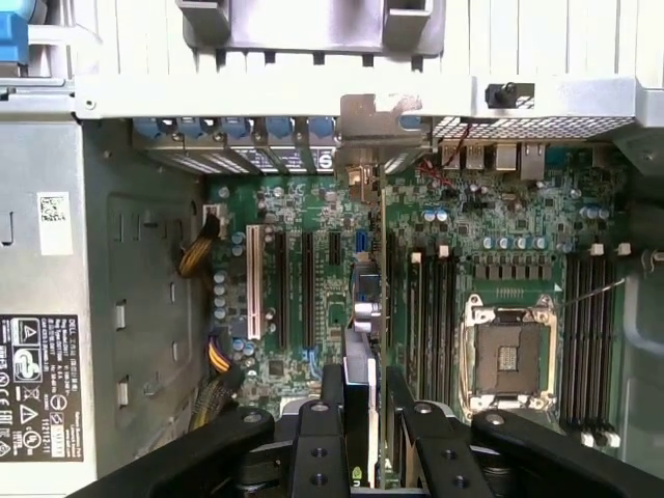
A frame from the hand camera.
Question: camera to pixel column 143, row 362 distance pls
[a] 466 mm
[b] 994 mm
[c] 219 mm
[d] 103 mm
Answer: c

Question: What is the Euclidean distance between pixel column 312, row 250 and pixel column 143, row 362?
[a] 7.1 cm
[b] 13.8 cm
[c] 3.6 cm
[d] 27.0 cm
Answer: b

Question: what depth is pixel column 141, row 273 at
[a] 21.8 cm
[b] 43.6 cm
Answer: a

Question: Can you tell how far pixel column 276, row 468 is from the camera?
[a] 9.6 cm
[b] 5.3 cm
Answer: a

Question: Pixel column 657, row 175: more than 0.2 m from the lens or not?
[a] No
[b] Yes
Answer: b

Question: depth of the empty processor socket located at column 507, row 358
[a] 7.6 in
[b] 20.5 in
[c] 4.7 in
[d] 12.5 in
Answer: d

